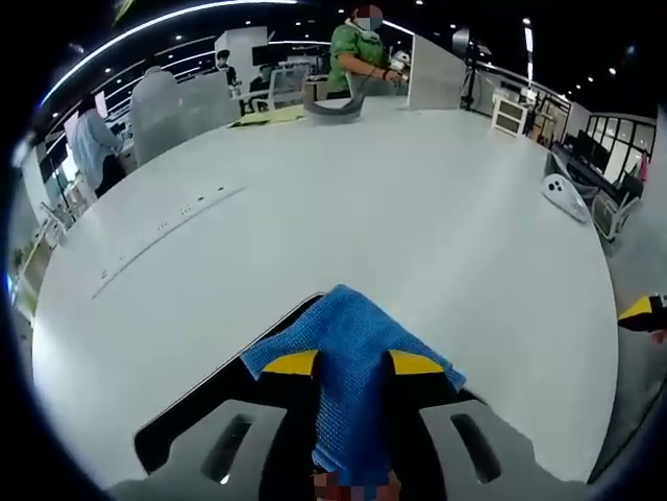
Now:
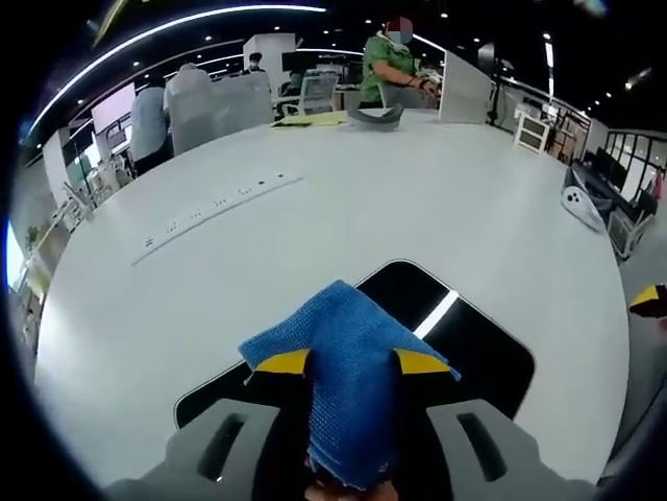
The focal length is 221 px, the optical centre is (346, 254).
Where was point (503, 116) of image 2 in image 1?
[479, 100]
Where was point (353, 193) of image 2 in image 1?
[294, 201]
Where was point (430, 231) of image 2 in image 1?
[376, 242]
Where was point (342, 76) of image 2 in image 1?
[316, 67]
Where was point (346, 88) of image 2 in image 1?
[319, 78]
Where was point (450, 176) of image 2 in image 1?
[411, 170]
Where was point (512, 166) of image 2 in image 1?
[486, 153]
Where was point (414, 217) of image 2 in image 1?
[359, 226]
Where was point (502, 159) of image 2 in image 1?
[476, 145]
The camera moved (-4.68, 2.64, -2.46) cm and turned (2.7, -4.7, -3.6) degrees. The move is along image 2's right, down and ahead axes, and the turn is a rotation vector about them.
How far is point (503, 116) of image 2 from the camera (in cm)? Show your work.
Same point in image 1: (479, 100)
Lens distortion: too large to triangulate
Depth by eye ≈ 126.9 cm
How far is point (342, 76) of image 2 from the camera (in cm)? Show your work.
Same point in image 1: (316, 67)
Lens distortion: too large to triangulate
Depth by eye ≈ 402.9 cm
